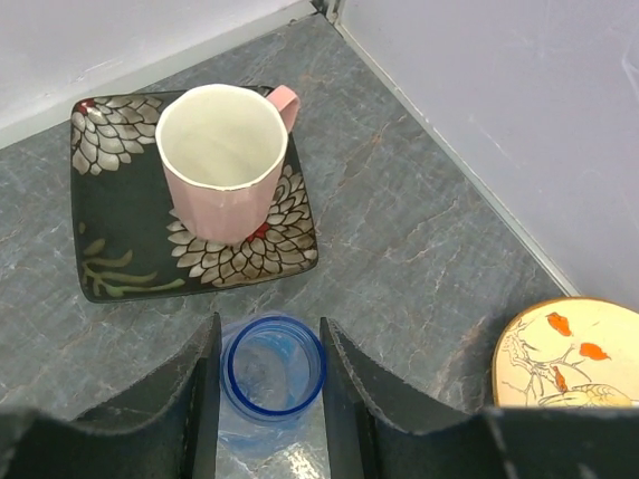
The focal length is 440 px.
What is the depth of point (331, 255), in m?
0.393
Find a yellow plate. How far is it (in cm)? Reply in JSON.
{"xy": [579, 358], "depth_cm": 37.8}
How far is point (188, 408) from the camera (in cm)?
8.3
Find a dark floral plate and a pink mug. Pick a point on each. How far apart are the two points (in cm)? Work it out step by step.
Dark floral plate: at (114, 257), depth ≈ 35.2 cm
Pink mug: at (223, 162), depth ≈ 32.5 cm
Gap in the image plane ≈ 11.5 cm
Depth gap = 35.2 − 32.5 = 2.7 cm
Distance = √(gap in the image plane² + depth gap²) = √(11.5² + 2.7²) = 11.8 cm
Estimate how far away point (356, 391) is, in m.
0.087
